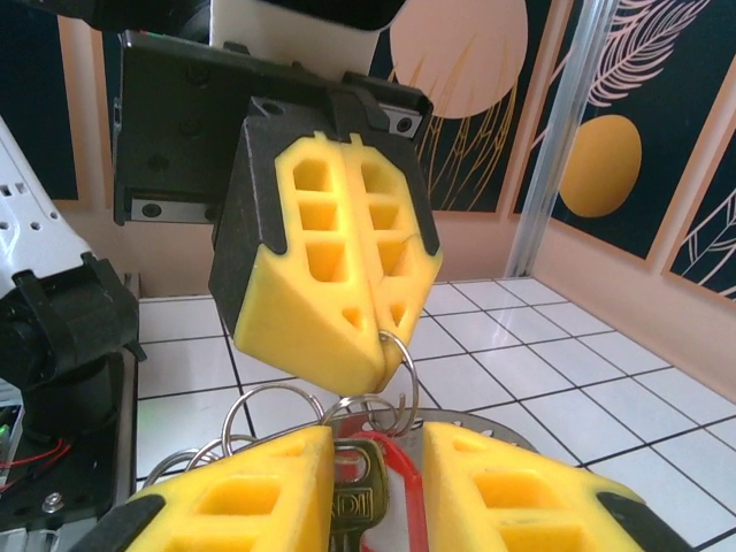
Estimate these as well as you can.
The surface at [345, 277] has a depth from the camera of 108 millimetres.
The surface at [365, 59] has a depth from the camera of 148 millimetres.
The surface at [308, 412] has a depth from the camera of 460 millimetres.
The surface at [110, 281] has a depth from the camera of 355 millimetres.
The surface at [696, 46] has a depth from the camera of 648 millimetres.
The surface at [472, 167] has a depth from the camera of 824 millimetres.
